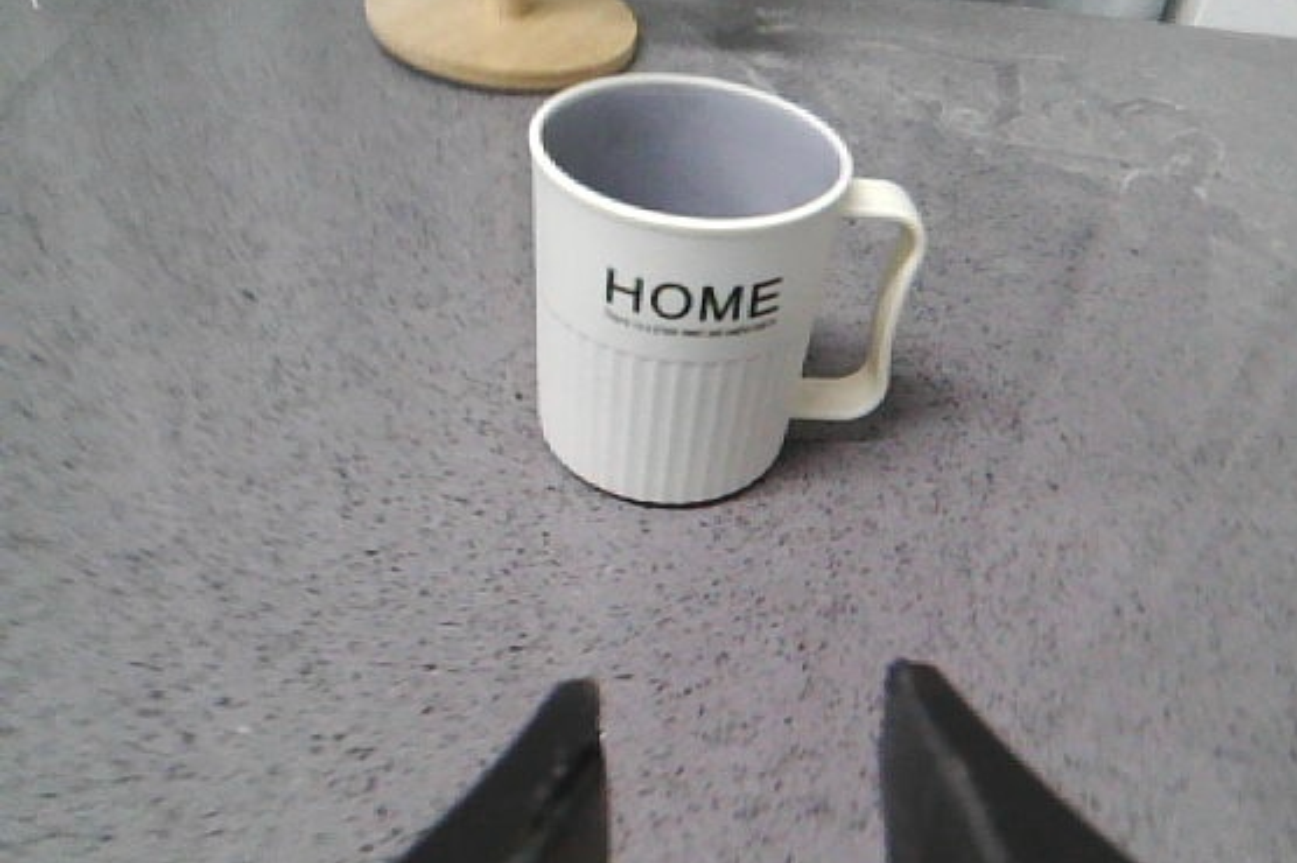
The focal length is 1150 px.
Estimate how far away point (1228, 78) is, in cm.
64.2
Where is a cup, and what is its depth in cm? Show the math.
Location: (691, 194)
Opposite edges: (723, 82), (736, 490)
Size in the image = sqrt((736 - 723)**2 + (490 - 82)**2) = 408 px
Real size ~ 11.5 cm
Depth = focal length * real size / size in the image = 1150 * 11.5 / 408 = 32.4 cm
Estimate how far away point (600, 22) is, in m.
0.552
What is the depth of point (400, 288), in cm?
39.1
